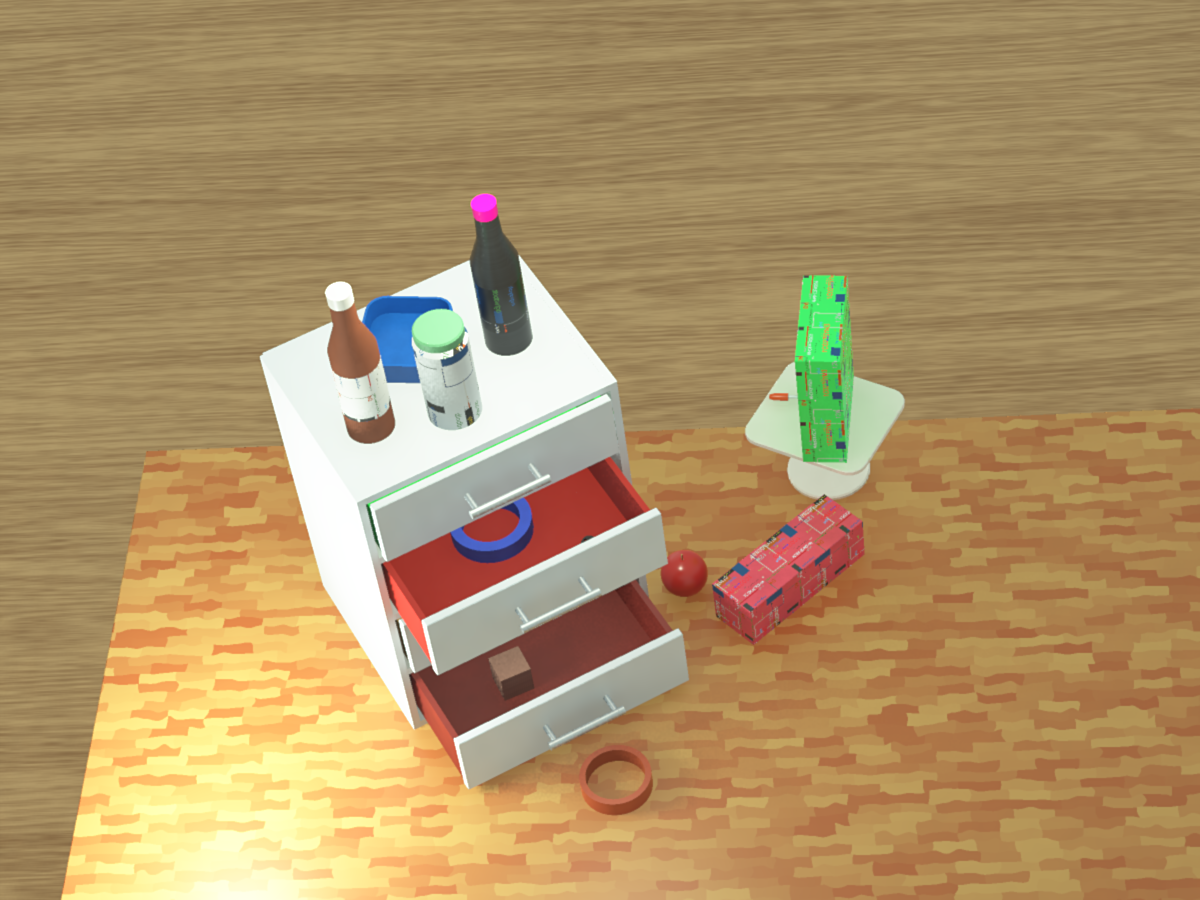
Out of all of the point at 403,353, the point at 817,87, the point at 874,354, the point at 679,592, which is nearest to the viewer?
the point at 403,353

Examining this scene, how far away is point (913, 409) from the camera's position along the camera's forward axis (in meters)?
5.11

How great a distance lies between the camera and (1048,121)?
18.232 feet

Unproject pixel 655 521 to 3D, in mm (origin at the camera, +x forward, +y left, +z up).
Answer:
(3611, -68, -87)

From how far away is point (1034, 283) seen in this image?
17.322ft

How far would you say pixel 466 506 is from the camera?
358.7 centimetres

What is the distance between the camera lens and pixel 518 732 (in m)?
3.72

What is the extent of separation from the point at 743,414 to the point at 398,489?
157.2 centimetres

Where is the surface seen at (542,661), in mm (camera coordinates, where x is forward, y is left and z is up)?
(3875, 75, -277)

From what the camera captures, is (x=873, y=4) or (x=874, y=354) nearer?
(x=874, y=354)

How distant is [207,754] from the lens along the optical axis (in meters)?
3.85

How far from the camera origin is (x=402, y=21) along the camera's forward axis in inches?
234.42

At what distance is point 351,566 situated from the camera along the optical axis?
3.74m

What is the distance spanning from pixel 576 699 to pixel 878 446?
21.59 inches

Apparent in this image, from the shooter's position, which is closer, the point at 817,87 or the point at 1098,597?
the point at 1098,597

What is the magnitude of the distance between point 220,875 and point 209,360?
1.81 meters

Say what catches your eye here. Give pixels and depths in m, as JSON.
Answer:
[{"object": "bottle", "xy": [498, 283], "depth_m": 3.546}, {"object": "jar", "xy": [446, 369], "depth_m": 3.479}]

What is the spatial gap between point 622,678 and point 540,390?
0.41 meters
